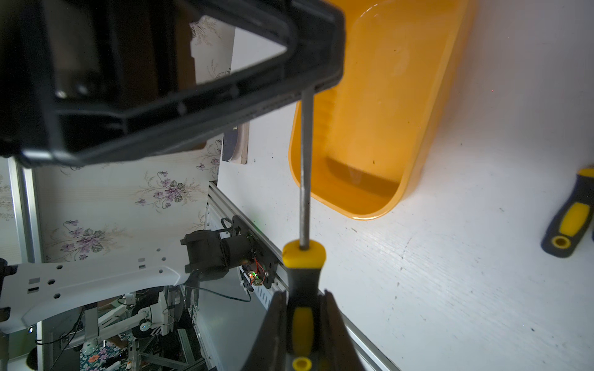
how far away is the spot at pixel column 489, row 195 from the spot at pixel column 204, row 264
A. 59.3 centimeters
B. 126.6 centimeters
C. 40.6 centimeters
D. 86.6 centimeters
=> C
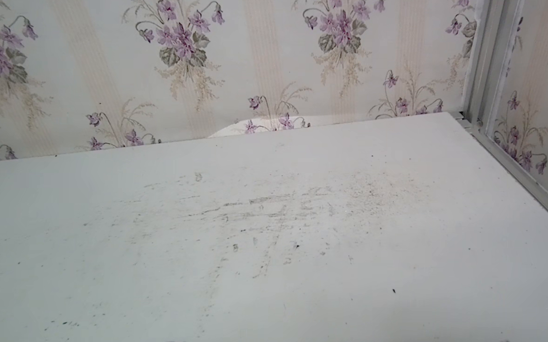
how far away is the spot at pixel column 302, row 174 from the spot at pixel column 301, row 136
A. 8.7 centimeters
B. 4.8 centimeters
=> A
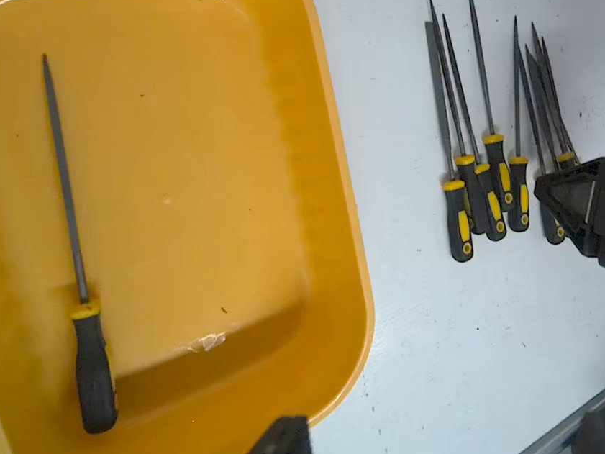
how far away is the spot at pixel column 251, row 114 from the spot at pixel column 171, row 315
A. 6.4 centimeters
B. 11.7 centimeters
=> B
